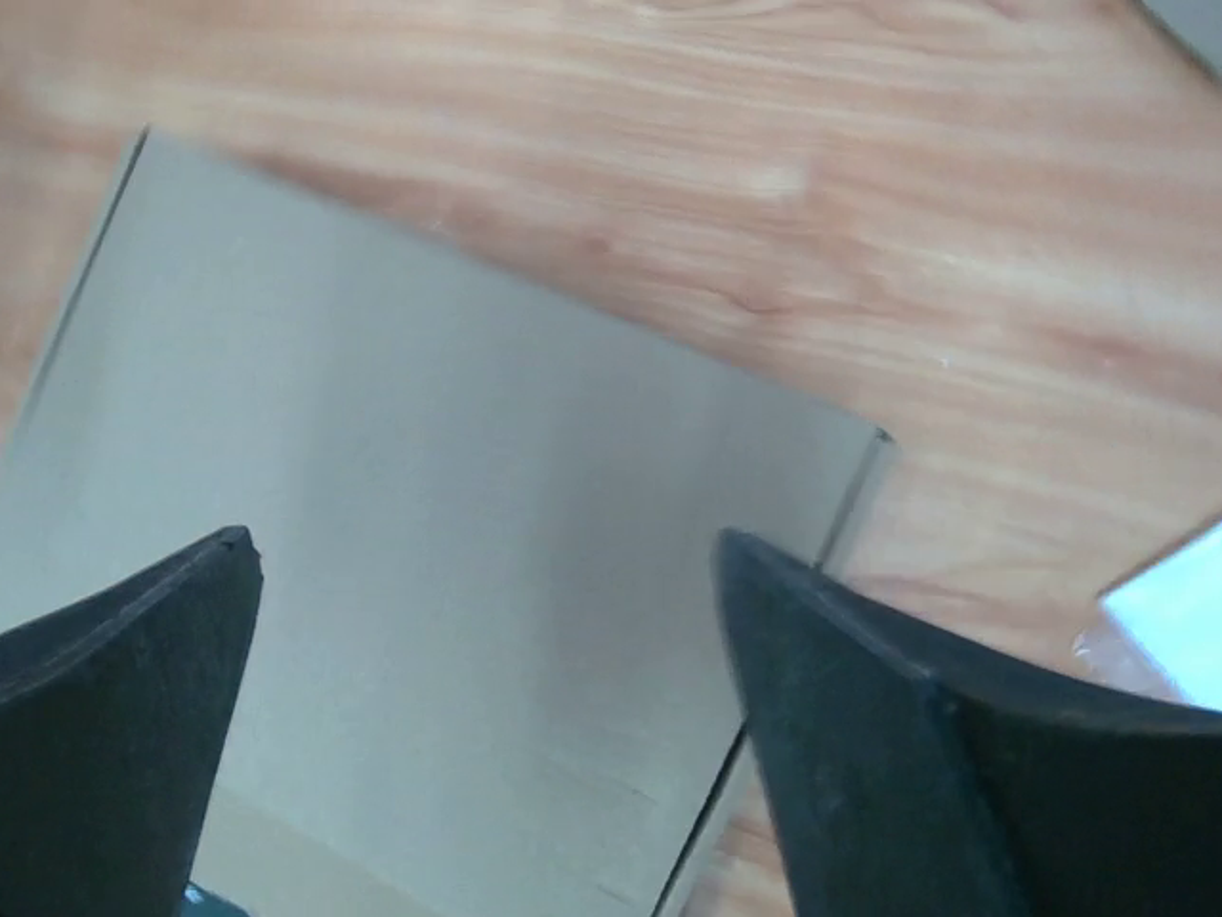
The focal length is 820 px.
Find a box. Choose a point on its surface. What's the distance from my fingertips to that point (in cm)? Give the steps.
Where the fingertips would meet: at (461, 553), depth: about 14.9 cm
Box: at (482, 459), depth: about 24.7 cm
Ahead = object depth - fingertip depth = 24.7 - 14.9 = 9.8 cm
Right of the fingertips: about 0.2 cm
Down from the fingertips: about -1.6 cm
Distance = sqrt(ahead^2 + right^2 + down^2) = sqrt(9.8^2 + 0.2^2 + (-1.6)^2) = 9.9 cm
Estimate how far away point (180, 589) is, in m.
0.116
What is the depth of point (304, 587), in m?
0.255
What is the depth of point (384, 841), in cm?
24.7
